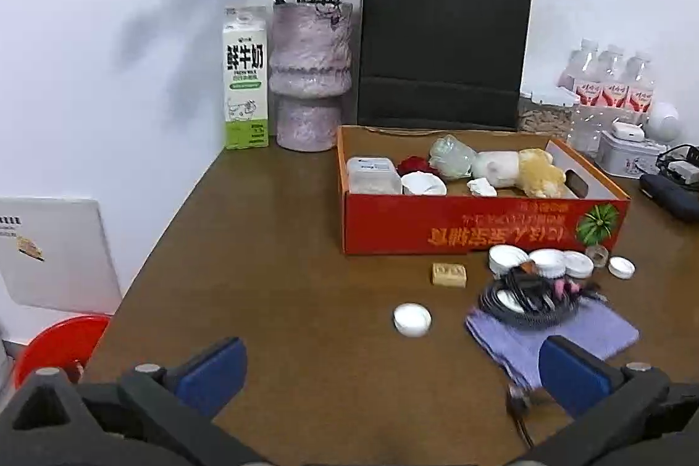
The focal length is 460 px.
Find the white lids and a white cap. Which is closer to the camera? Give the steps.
White lids: pixel (546, 259), depth ≈ 45.8 cm
White cap: pixel (411, 321), depth ≈ 37.9 cm
Comparison: 37.9 < 45.8
Closer: white cap
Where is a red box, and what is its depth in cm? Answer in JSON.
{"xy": [478, 228], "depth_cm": 47.5}
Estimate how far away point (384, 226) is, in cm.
46.2
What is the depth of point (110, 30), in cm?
70.0
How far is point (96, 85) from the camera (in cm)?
74.9
